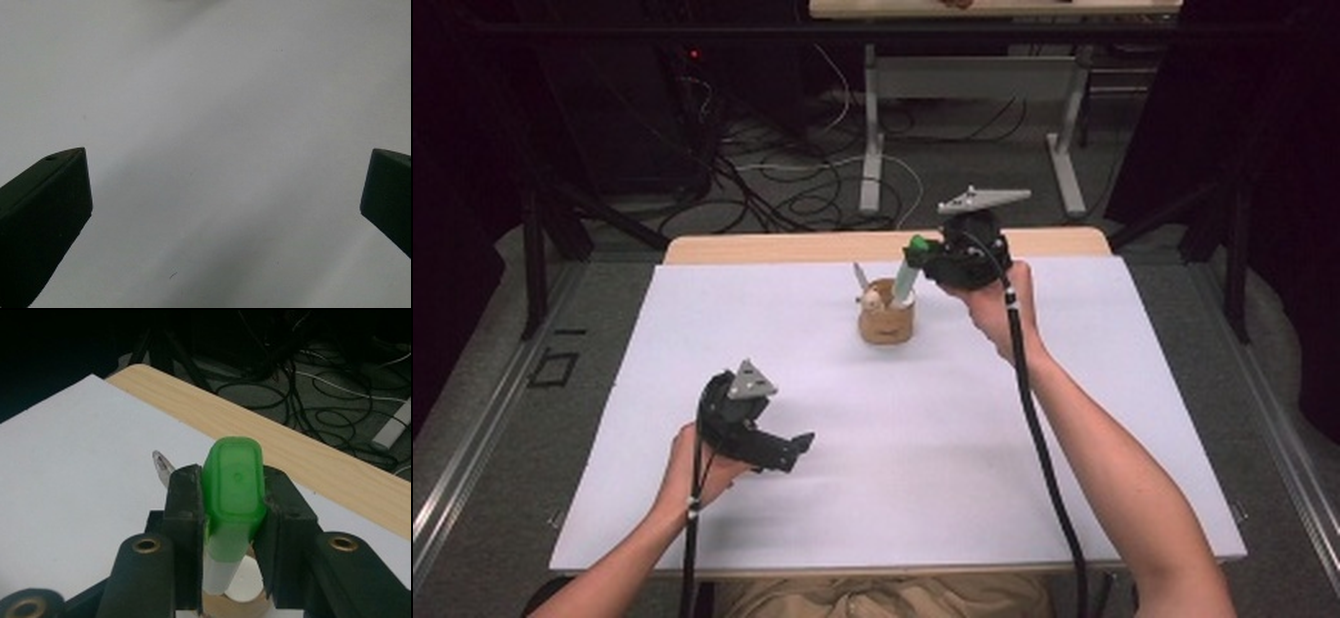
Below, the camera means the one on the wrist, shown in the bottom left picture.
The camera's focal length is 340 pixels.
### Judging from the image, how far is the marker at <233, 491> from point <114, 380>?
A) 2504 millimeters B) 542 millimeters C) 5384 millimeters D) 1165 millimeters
B

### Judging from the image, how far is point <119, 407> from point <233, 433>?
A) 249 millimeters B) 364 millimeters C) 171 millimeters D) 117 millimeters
C

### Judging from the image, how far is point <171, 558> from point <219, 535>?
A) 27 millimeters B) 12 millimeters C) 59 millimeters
A

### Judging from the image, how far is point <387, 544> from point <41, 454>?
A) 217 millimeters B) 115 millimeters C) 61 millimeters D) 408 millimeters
D

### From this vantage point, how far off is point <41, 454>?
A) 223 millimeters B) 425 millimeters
B

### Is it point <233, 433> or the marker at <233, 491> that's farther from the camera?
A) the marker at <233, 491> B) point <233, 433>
B

